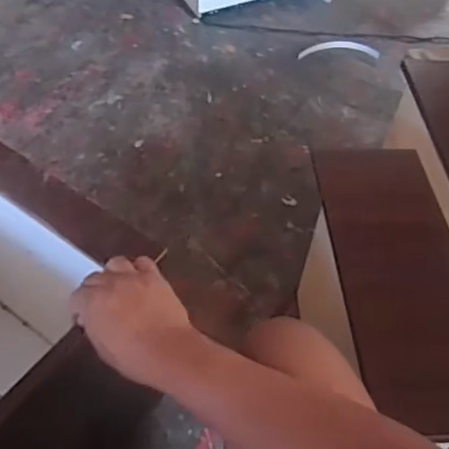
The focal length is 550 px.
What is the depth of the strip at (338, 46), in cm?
174.7
